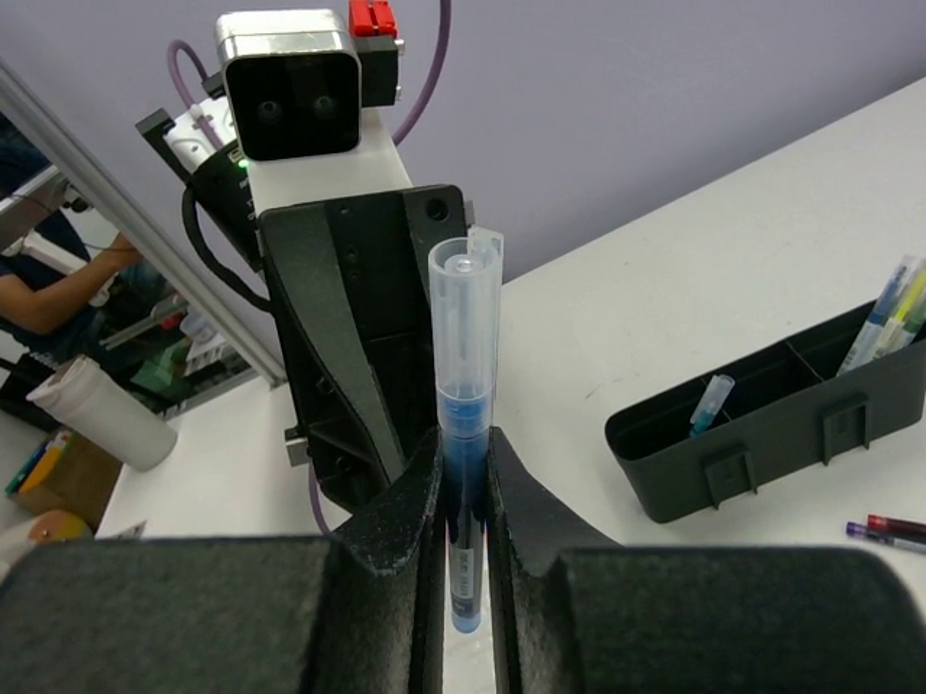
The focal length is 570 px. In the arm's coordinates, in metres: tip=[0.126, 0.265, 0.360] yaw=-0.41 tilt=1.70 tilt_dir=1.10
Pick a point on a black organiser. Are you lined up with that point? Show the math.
Black organiser: at (789, 415)
Spot straight below the gripper: below the image
Gap right in the image ≈ 0.127 m
Gap up in the image ≈ 0.175 m
Image right, in the arm's axes = (cos(yaw), sin(yaw)) = (cos(-0.41), sin(-0.41)) = (0.917, -0.399)
Image up, in the arm's axes = (-sin(yaw), cos(yaw)) = (0.399, 0.917)
Move = gap right × image right + gap up × image up = 0.127 × (0.917, -0.399) + 0.175 × (0.399, 0.917) = (0.186, 0.110) m
New position = tip + move = (0.126, 0.265) + (0.186, 0.110) = (0.312, 0.375) m
Length of the move = √(0.186² + 0.110²) = 0.216 m
Lined up (within 0.02 m)? 0.216 ≥ 0.02, so no
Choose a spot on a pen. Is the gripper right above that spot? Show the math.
Pen: at (865, 340)
Spot straight below the gripper: below the image
Gap right in the image ≈ 0.199 m
Gap up in the image ≈ 0.220 m
Image right, in the arm's axes = (cos(yaw), sin(yaw)) = (cos(-0.41), sin(-0.41)) = (0.917, -0.399)
Image up, in the arm's axes = (-sin(yaw), cos(yaw)) = (0.399, 0.917)
Move = gap right × image right + gap up × image up = 0.199 × (0.917, -0.399) + 0.220 × (0.399, 0.917) = (0.270, 0.122) m
New position = tip + move = (0.126, 0.265) + (0.270, 0.122) = (0.396, 0.387) m
Length of the move = √(0.270² + 0.122²) = 0.296 m
Lined up (within 0.02 m)? 0.296 ≥ 0.02, so no
